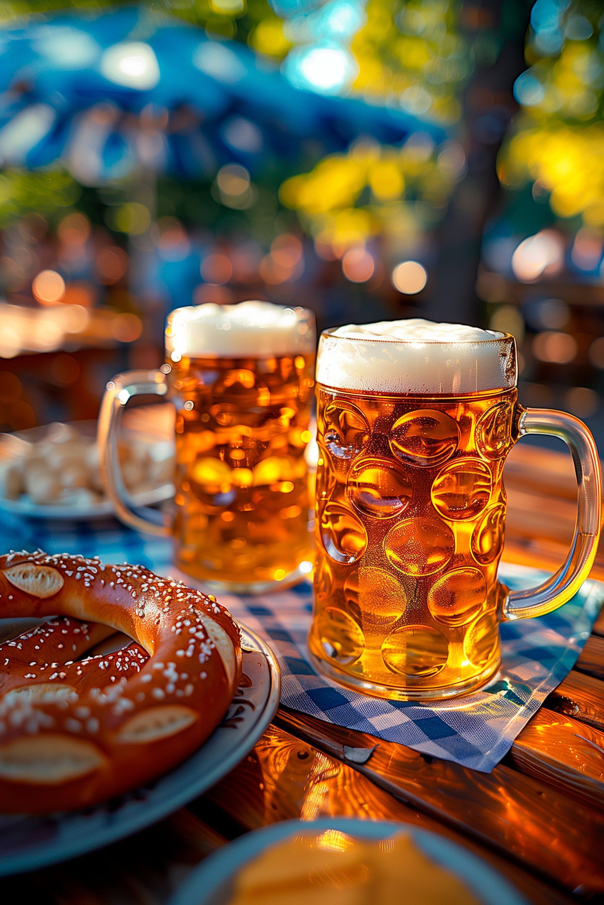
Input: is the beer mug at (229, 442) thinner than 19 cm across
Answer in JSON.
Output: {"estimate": true}
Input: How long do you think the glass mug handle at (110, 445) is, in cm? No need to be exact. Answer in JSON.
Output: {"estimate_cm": 11}
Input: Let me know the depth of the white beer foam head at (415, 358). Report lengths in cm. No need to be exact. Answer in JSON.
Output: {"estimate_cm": 46}
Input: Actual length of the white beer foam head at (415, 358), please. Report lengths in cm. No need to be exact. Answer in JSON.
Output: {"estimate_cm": 10}
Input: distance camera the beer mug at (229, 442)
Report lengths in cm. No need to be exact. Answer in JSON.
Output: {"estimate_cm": 60}
